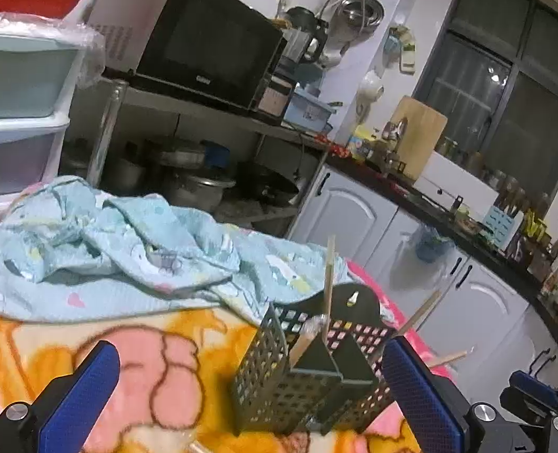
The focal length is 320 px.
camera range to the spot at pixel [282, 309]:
0.305 m.
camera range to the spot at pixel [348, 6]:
1.508 m.
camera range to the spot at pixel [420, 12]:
1.702 m.
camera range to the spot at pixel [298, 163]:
1.642 m.
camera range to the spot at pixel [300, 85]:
1.295 m.
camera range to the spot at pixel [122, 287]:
0.373 m.
